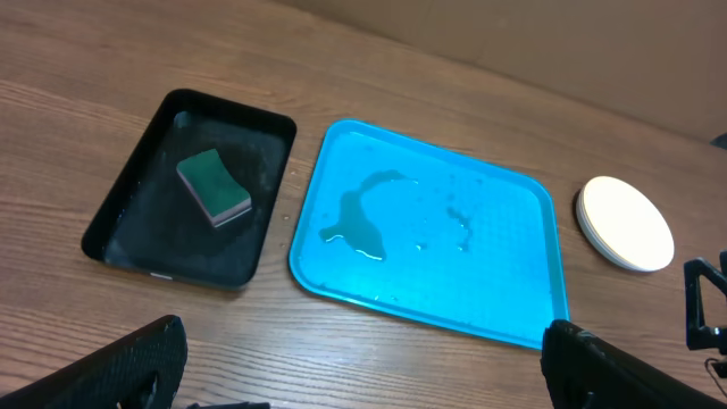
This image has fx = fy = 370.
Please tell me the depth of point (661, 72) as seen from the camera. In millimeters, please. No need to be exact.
788 mm from the camera.
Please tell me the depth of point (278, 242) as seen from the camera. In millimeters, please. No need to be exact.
491 mm from the camera.
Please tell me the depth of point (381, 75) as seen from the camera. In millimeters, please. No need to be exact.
720 mm from the camera.
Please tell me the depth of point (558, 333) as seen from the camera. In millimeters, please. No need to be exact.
89 mm from the camera.
